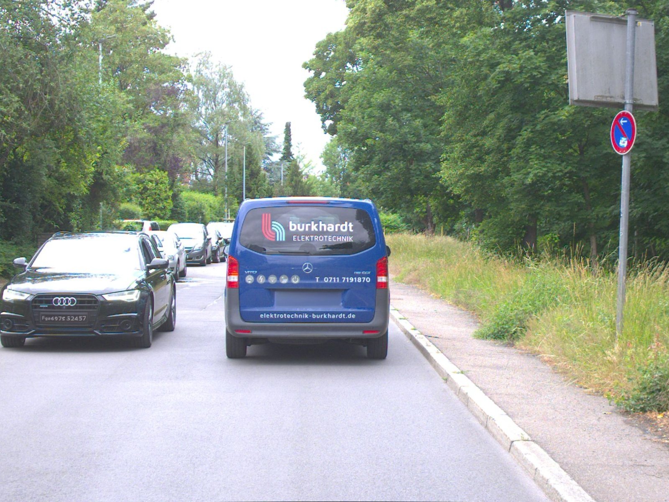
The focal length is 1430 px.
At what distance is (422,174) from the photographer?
54.3 metres

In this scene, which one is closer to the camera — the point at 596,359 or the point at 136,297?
the point at 596,359

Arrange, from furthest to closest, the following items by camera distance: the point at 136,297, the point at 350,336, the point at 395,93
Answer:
the point at 395,93 → the point at 136,297 → the point at 350,336

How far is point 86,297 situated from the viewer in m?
17.3

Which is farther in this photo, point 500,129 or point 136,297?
point 500,129

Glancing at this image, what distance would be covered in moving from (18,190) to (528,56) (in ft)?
47.0

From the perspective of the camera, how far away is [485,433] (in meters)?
10.9

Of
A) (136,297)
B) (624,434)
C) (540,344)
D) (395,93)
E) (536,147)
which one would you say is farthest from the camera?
(395,93)

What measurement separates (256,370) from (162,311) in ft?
10.0

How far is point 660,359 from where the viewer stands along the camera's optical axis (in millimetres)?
11251

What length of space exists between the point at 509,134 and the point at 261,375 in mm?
22890

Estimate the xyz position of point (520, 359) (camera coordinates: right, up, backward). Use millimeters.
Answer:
(2148, -1235, -16514)

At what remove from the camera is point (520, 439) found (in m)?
10.0

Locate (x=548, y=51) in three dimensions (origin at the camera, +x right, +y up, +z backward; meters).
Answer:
(5.40, 5.01, -36.19)

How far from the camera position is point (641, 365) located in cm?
1139

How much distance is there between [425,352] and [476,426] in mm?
6545

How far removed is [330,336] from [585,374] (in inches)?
107

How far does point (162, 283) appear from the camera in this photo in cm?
1855

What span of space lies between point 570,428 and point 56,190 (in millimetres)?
29881

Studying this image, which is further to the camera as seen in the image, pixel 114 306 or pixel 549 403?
pixel 114 306

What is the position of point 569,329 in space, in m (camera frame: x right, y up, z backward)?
(2.66, -0.88, -16.26)

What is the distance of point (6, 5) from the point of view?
112ft

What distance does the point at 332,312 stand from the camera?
1522cm
